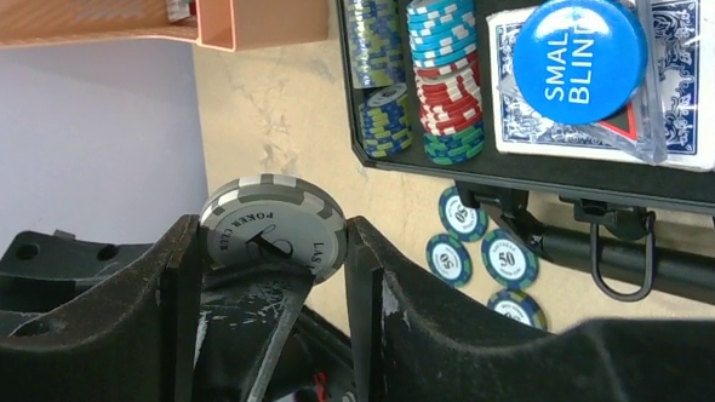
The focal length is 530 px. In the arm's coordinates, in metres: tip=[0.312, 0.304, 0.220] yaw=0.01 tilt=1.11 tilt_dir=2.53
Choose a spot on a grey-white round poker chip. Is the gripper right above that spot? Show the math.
Grey-white round poker chip: pixel (273, 219)
Where the gripper would land: (575, 144)
Error right in the image ≈ 0.013 m (as if seen from straight overhead; perspective puts the point's pixel left of the landing spot)
Error up in the image ≈ 0.009 m (as if seen from straight overhead; perspective puts the point's pixel below the landing spot)
Image right, in the arm's axes = (cos(yaw), sin(yaw)) = (cos(0.01), sin(0.01)) = (1.000, 0.010)
Image up, in the arm's axes = (-sin(yaw), cos(yaw)) = (-0.010, 1.000)
Move = error right × image right + error up × image up = 0.013 × (1.000, 0.010) + 0.009 × (-0.010, 1.000) = (0.013, 0.009) m
New position = tip + move = (0.312, 0.304) + (0.013, 0.009) = (0.325, 0.313) m
Length of the move = √(0.013² + 0.009²) = 0.016 m
Lined up (within 0.02 m)? 0.016 < 0.02, so yes
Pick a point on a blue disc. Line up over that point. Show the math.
Blue disc: pixel (579, 46)
Where the gripper would land: (575, 144)
Error right in the image ≈ 0.004 m
Error up in the image ≈ 0.042 m
Image right, in the arm's axes = (cos(yaw), sin(yaw)) = (cos(0.01), sin(0.01)) = (1.000, 0.010)
Image up, in the arm's axes = (-sin(yaw), cos(yaw)) = (-0.010, 1.000)
Move = error right × image right + error up × image up = 0.004 × (1.000, 0.010) + 0.042 × (-0.010, 1.000) = (0.004, 0.042) m
New position = tip + move = (0.312, 0.304) + (0.004, 0.042) = (0.316, 0.346) m
Length of the move = √(0.004² + 0.042²) = 0.042 m
Lined up before moving (within 0.02 m)? 0.042 ≥ 0.02, so no
